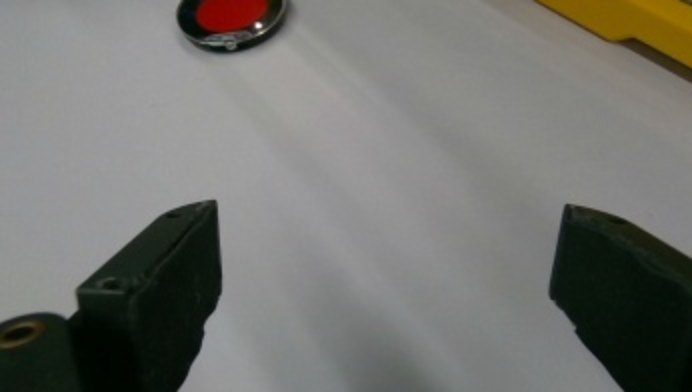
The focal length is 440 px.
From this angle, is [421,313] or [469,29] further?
[469,29]

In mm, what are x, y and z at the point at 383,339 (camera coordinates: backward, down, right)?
(-153, 50, 13)

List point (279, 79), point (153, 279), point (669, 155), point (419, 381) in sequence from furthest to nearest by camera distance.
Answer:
point (279, 79)
point (669, 155)
point (419, 381)
point (153, 279)

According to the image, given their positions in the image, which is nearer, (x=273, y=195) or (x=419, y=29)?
(x=273, y=195)

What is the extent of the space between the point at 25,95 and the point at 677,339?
0.291m

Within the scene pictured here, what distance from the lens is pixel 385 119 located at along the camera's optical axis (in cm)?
20.4

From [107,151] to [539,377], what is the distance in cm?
20.6

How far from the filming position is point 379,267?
16.6 centimetres

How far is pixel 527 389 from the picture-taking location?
141 millimetres

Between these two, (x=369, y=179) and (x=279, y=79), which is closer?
(x=369, y=179)

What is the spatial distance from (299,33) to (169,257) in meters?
0.202

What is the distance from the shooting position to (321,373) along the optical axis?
0.148 metres

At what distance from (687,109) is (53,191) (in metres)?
0.290

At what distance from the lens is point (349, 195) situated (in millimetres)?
184

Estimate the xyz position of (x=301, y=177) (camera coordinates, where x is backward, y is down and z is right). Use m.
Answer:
(-0.191, -0.008, -0.020)

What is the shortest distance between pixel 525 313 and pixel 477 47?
0.455 feet

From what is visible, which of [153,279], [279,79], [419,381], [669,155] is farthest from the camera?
[279,79]

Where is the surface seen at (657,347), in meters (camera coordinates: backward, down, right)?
(-0.071, 0.025, 0.051)

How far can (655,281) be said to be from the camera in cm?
7.1

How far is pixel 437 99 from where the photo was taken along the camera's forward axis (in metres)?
0.208

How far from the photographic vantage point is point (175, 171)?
19.8 centimetres

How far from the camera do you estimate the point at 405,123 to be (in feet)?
0.663
